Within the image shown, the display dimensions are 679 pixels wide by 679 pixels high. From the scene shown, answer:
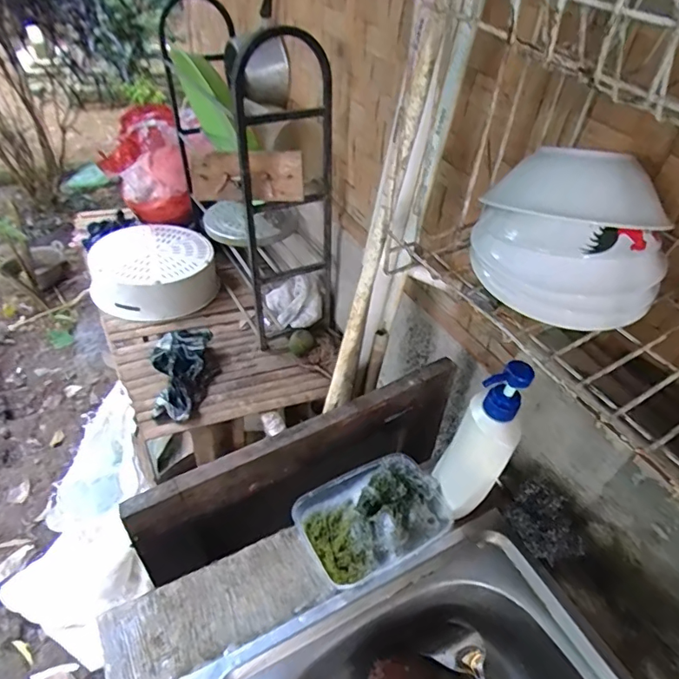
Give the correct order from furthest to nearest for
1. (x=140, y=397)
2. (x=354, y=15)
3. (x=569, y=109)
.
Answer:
(x=140, y=397) > (x=354, y=15) > (x=569, y=109)

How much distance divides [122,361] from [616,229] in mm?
991

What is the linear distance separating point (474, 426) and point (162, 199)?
1158 millimetres

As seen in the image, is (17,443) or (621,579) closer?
(621,579)

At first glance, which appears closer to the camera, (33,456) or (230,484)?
(230,484)

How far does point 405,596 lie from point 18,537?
136.8cm

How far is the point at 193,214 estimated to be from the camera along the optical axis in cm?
137.5

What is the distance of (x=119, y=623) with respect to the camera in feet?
1.638

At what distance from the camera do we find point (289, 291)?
119.0 cm

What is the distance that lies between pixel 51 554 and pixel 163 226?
38.29 inches

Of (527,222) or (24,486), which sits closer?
(527,222)

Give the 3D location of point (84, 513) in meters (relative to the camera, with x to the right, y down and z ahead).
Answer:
(-0.532, 0.363, 1.018)

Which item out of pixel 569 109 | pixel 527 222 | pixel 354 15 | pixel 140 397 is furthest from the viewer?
pixel 140 397

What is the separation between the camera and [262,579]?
0.546 meters

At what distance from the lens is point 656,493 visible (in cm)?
48.7

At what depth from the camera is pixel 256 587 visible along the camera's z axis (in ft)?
1.770

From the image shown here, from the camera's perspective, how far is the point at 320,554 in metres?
0.555

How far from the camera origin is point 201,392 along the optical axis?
3.293 feet

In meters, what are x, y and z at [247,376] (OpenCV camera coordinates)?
(-0.204, 0.081, 1.076)

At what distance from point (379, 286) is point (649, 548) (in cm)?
44.7

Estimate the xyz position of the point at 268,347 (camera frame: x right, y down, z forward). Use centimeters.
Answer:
(-16.9, 2.0, 116.8)

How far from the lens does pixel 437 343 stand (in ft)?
2.884

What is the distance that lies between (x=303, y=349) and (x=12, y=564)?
104.6cm
